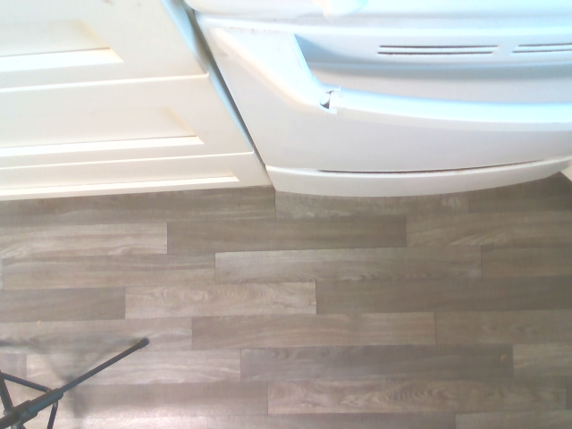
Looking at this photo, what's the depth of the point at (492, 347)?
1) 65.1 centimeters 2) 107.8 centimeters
2

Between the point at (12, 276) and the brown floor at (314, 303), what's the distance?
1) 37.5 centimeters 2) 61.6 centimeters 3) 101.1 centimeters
2

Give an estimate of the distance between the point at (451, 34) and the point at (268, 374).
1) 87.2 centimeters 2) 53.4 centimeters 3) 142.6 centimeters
1

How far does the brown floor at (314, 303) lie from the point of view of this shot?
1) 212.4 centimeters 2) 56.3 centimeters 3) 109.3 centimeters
3

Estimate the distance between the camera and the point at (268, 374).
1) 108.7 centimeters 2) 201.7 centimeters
1

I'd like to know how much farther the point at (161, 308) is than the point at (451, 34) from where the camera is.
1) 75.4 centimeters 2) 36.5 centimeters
1

